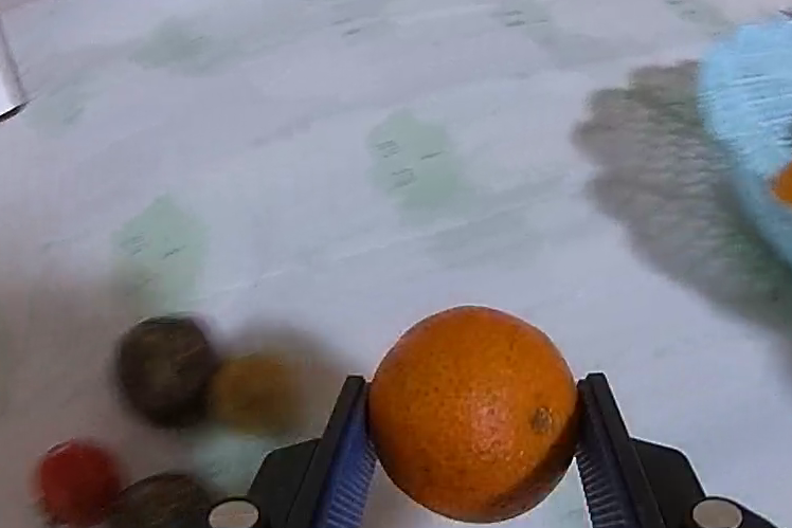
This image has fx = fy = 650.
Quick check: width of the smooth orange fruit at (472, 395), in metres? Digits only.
0.037
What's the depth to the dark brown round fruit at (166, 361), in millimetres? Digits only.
187
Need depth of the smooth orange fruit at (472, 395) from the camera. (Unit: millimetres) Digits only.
101
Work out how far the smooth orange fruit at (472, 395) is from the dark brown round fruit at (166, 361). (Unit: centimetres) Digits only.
13.1
